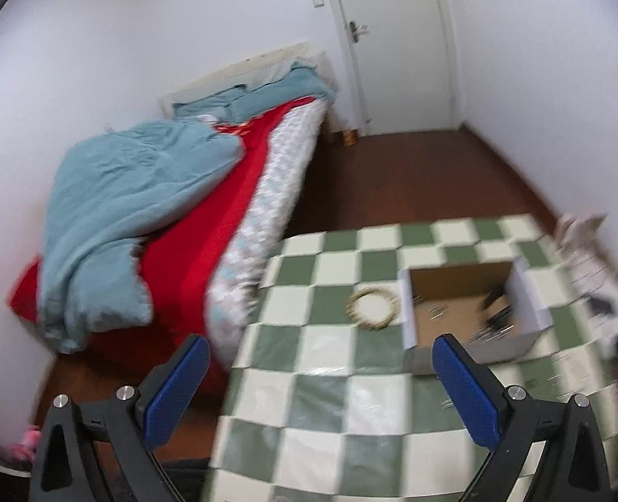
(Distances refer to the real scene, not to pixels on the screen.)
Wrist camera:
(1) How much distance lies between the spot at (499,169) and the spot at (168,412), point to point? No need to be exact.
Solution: 6 ft
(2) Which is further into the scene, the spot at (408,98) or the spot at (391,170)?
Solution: the spot at (408,98)
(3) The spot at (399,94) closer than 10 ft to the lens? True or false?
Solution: true
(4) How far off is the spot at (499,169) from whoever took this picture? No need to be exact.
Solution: 5 ft
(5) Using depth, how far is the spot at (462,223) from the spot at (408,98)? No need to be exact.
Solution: 6 ft
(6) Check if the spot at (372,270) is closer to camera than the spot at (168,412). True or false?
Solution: false
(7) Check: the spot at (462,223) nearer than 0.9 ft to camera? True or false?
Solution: false
